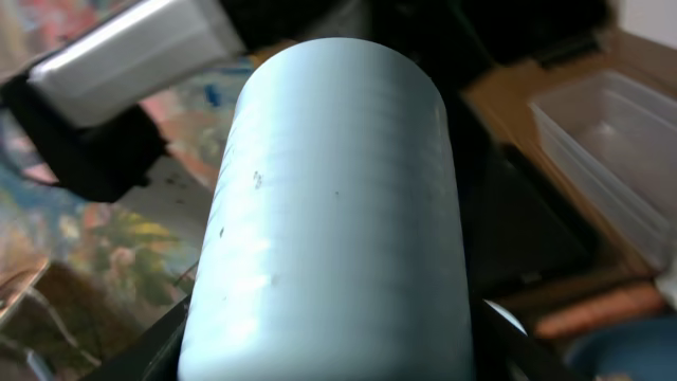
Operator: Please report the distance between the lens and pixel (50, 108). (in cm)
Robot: About 27.3 centimeters
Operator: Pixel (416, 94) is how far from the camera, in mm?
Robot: About 88 millimeters
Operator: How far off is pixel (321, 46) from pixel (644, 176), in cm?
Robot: About 61.2 centimeters
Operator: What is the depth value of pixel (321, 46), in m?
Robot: About 0.088 meters
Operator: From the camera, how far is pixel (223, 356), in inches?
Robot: About 2.3 inches
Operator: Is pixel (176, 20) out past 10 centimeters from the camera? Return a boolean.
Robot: True
